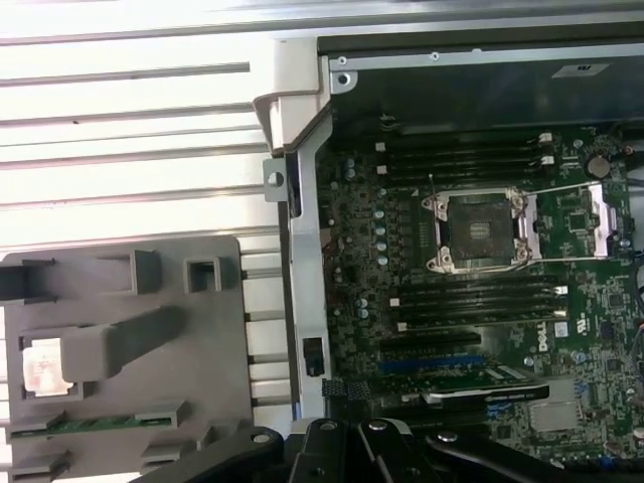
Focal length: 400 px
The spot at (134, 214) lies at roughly 0.373m from the camera.
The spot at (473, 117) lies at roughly 0.332m from the camera.
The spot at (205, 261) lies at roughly 0.329m from the camera.
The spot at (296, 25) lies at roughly 0.382m from the camera.
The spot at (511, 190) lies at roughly 0.361m from the camera.
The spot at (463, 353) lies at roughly 0.357m from the camera.
